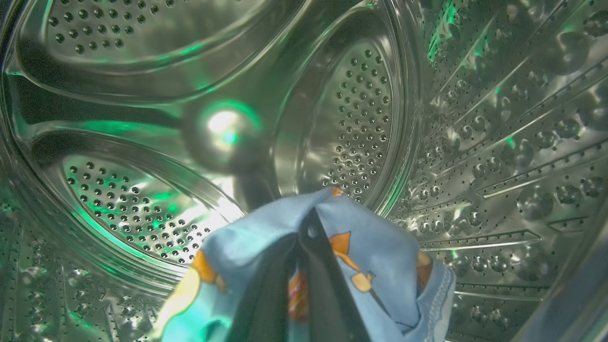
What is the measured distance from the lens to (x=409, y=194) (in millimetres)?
349

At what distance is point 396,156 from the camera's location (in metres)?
0.35
